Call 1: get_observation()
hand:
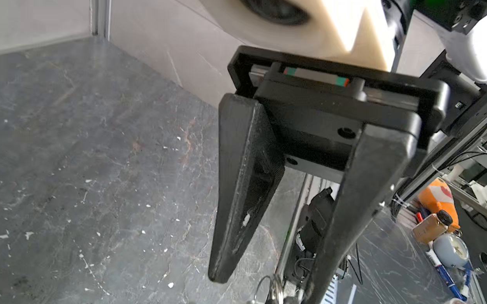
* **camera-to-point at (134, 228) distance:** 462 mm.
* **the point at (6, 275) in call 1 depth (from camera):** 367 mm.
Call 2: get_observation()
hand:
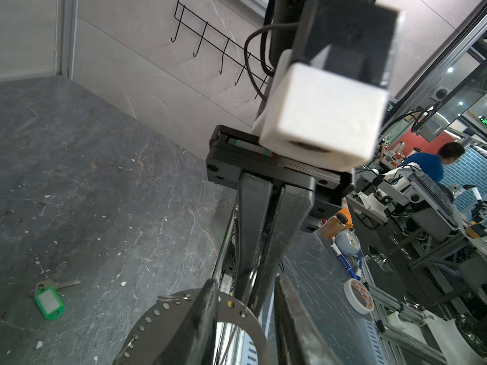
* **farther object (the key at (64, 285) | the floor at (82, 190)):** The floor.
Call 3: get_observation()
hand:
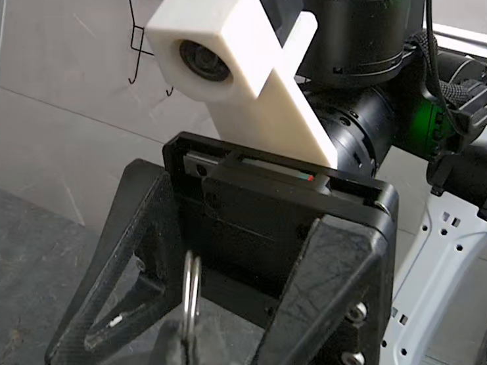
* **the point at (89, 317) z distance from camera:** 155 mm.
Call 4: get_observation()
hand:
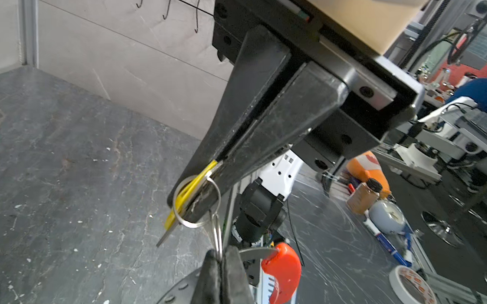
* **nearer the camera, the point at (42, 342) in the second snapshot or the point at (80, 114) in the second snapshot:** The point at (42, 342) in the second snapshot.
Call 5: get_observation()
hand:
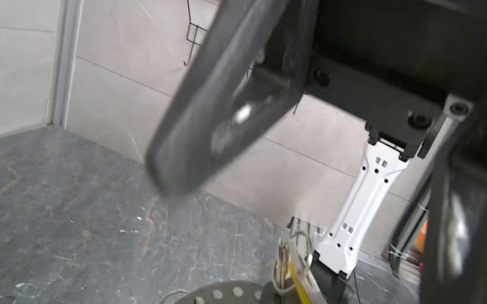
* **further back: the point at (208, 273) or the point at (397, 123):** The point at (208, 273).
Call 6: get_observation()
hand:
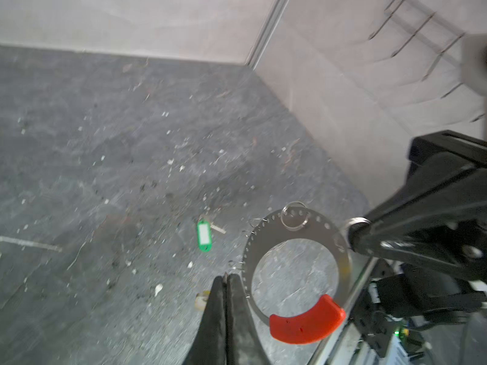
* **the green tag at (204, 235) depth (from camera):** 336 mm.
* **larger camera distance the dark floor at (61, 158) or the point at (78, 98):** The point at (78, 98).
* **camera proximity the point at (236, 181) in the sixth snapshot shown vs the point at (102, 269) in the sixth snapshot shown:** The point at (102, 269) in the sixth snapshot shown.
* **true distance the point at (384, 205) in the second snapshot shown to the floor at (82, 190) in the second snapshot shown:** 1412 mm.
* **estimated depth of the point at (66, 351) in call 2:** 292 mm.
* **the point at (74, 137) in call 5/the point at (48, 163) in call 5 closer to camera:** The point at (48, 163) in call 5.
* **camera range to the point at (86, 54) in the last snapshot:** 431 mm.
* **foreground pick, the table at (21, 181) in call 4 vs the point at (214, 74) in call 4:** The table at (21, 181) in call 4.
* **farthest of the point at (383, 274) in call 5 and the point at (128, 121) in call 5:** The point at (128, 121) in call 5.
